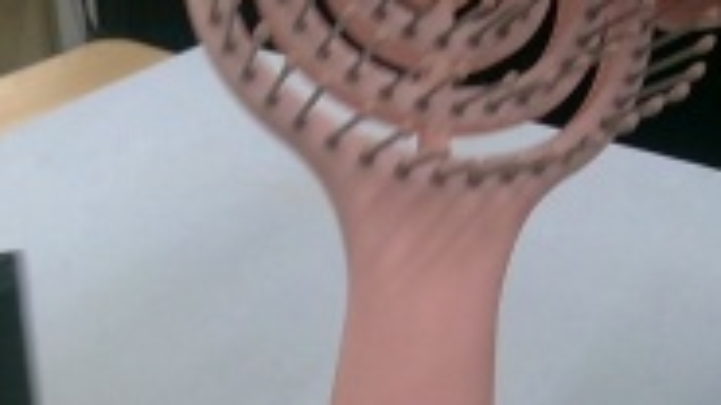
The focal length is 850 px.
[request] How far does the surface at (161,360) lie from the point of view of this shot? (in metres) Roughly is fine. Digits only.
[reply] 0.29
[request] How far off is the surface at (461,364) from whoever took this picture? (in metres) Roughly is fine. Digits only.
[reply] 0.10
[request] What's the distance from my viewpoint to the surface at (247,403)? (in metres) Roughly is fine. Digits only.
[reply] 0.27
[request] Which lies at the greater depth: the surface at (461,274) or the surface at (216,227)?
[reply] surface at (216,227)
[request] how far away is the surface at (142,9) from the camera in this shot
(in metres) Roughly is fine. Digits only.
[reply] 1.48
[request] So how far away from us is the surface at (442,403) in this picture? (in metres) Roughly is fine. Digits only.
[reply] 0.10
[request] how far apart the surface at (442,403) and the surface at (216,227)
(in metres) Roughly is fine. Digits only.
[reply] 0.28
